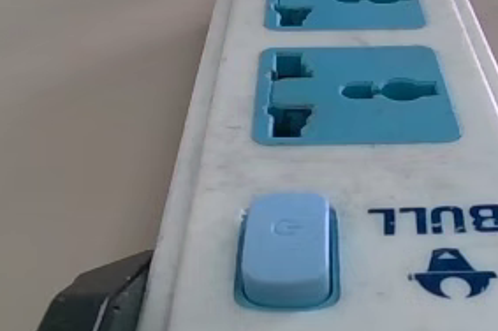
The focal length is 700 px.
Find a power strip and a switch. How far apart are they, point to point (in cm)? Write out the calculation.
Power strip: at (373, 314), depth ≈ 8.1 cm
Switch: at (287, 240), depth ≈ 8.7 cm
Difference in the image plane ≈ 1.3 cm
Depth difference = 8.7 - 8.1 = 0.6 cm
Total distance = √(difference in the image plane² + depth difference²) = √(1.3² + 0.6²) = 1.4 cm
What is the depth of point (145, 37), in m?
0.209
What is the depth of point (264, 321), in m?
0.081
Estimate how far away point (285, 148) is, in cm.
10.7
